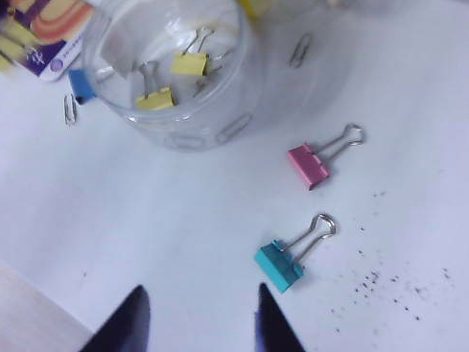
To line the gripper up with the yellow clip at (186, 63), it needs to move 3.7 cm to the left.
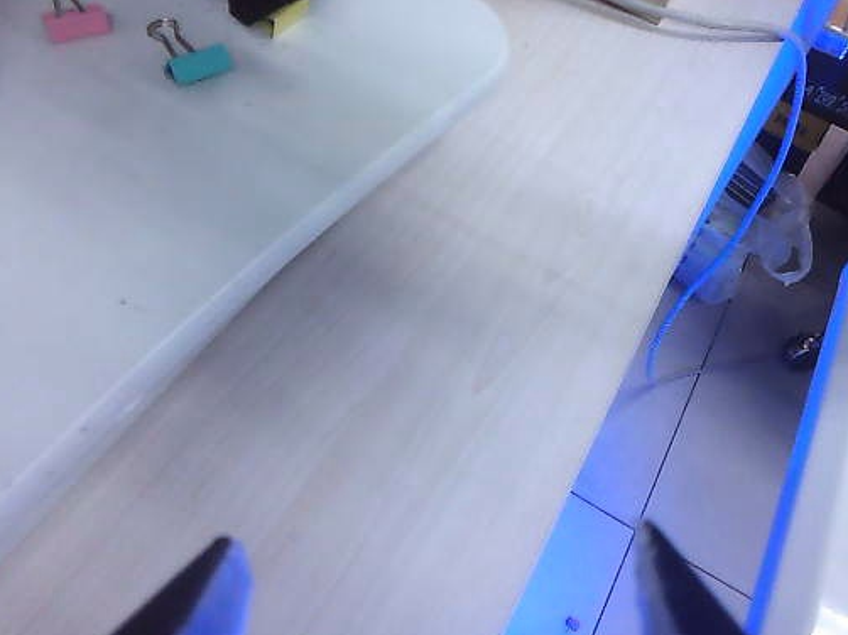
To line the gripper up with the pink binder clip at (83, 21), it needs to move 18.9 cm to the left.
